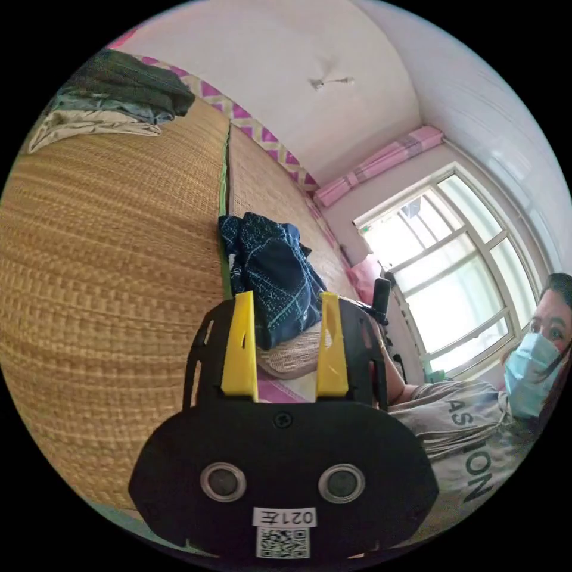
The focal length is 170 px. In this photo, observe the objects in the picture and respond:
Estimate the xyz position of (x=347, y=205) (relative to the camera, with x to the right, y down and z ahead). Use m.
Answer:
(0.753, -1.099, 1.950)

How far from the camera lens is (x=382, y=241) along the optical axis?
71.77 inches

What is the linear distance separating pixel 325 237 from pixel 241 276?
3.946 feet

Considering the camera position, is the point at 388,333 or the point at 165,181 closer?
the point at 165,181

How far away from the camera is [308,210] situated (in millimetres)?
1411

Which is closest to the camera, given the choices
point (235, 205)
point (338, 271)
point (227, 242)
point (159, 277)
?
point (159, 277)

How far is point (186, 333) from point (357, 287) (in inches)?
54.32

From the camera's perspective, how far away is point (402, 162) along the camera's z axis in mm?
1527

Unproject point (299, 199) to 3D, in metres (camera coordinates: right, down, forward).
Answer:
(0.084, -0.811, 1.368)

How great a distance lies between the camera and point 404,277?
162.6 centimetres

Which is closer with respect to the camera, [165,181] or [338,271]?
[165,181]

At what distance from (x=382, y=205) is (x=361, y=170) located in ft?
1.734

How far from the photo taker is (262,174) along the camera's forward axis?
33.13 inches

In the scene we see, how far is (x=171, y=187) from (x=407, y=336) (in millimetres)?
1955

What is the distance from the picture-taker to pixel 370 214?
183.1 centimetres

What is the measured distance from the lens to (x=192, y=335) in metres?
0.186

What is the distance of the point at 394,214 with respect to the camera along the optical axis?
1804mm

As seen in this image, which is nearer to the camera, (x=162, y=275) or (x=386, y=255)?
(x=162, y=275)

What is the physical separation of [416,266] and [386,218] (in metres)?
0.726

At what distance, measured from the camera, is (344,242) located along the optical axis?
1910mm

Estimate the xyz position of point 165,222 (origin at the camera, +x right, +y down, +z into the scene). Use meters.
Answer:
(-0.201, -0.109, 0.213)

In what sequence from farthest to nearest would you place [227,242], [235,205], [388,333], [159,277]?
[388,333], [235,205], [227,242], [159,277]

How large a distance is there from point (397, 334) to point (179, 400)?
5.972 feet
